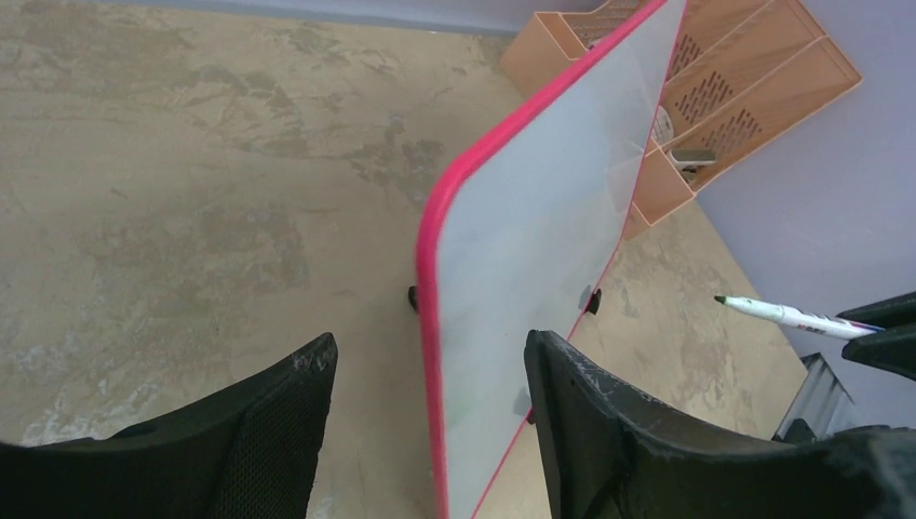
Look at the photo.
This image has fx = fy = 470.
| distance from fingertips to the marker (centimetres) | 20.9 |
